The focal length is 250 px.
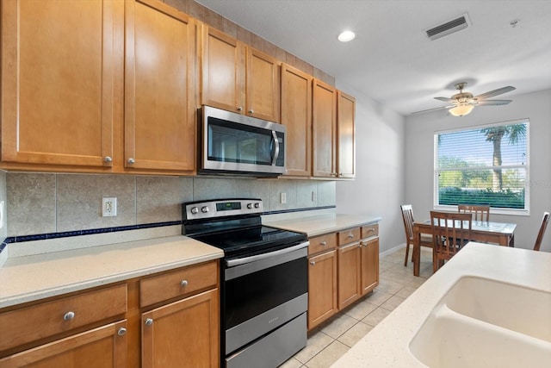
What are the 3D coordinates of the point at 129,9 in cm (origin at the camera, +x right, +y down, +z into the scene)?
(-80, -96, 139)

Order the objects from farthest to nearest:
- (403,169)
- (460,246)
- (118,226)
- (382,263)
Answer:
(403,169), (382,263), (460,246), (118,226)

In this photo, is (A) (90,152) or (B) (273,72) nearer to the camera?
(A) (90,152)

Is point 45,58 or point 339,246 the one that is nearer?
point 45,58

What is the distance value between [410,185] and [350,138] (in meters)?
2.89

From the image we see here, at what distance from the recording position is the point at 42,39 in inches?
45.1

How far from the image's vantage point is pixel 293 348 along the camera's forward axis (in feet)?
6.18

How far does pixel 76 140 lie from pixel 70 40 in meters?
0.47

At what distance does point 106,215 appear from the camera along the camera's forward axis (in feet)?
5.11

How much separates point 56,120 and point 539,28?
3.69 metres

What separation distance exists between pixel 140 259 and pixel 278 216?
58.6 inches

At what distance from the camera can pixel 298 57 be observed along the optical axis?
9.34ft

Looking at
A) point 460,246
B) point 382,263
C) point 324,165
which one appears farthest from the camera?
point 382,263

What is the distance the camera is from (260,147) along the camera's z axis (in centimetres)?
197

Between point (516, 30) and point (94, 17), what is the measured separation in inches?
130

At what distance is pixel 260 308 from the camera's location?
1643 mm

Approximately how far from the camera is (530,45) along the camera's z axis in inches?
99.9

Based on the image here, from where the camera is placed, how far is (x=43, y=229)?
1372 mm

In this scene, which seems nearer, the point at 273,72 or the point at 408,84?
the point at 273,72

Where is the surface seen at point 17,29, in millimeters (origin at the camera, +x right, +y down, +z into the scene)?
(-1101, -658, 1085)

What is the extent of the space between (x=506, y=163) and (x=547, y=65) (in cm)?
166

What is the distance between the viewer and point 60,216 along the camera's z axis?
1.42 m

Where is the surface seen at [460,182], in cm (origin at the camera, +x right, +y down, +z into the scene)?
(335, -3, 461)
